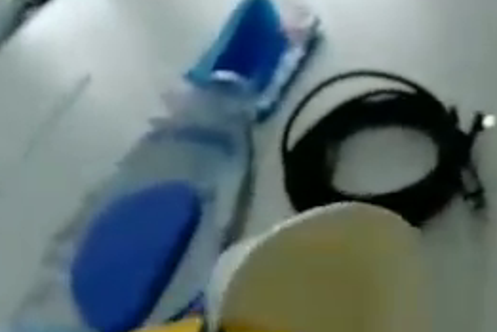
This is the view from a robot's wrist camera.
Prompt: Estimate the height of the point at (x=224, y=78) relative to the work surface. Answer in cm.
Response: 2.9

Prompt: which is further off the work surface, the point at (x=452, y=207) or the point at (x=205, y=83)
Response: point at (x=205, y=83)

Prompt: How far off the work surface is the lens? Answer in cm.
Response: 18.2

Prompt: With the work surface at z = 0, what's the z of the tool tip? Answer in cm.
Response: 7.2

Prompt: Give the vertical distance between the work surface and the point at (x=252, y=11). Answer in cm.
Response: 3.7

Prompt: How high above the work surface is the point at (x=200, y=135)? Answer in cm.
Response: 1.7

